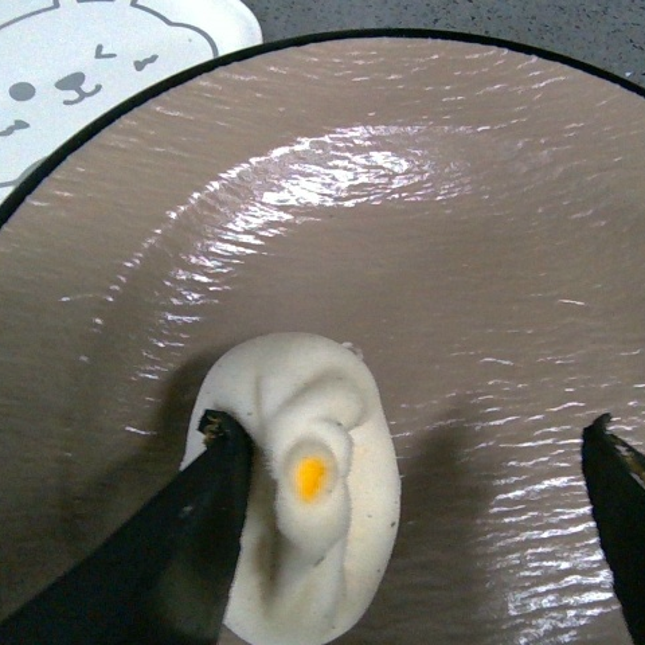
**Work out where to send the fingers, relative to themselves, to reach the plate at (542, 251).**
4.3 centimeters to the right, then 1.2 centimeters up, then 6.8 centimeters forward

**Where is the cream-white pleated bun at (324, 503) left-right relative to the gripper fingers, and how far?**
1.5 centimeters to the left

